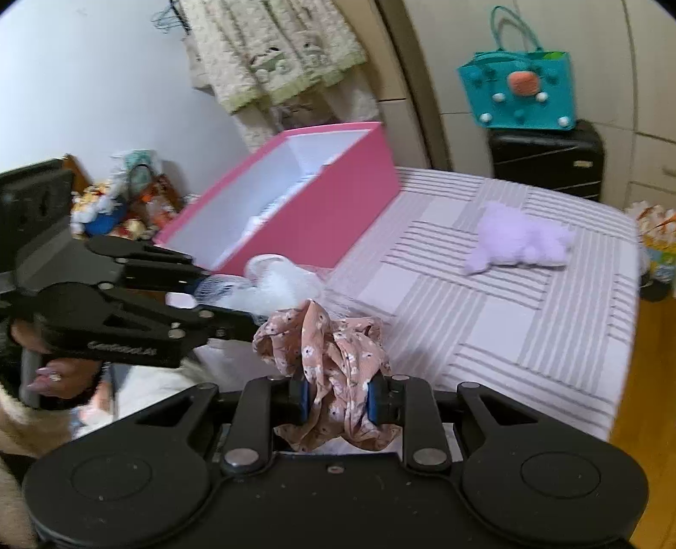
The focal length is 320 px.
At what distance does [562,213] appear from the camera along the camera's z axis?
0.981ft

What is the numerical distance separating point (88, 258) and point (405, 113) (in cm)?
126.3

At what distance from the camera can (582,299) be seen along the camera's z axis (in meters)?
0.23

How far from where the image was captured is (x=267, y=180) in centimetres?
49.9

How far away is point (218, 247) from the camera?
463mm

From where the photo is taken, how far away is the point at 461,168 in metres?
1.08

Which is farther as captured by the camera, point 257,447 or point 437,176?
point 437,176

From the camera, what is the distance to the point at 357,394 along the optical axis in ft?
0.37

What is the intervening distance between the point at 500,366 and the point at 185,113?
1564 millimetres

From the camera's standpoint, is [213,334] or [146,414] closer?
[146,414]

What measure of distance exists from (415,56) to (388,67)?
0.12 m

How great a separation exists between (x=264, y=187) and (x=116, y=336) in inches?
16.53

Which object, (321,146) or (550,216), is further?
(321,146)

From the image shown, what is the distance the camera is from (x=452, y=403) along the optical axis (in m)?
0.09

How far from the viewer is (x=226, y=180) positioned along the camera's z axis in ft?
1.46

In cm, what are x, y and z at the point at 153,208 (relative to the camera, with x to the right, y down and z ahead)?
(-67.5, -25.1, 102.0)

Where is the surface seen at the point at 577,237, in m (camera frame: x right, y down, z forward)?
(0.256, -0.044, 0.270)

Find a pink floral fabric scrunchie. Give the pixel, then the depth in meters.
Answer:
(327, 352), 0.124 meters
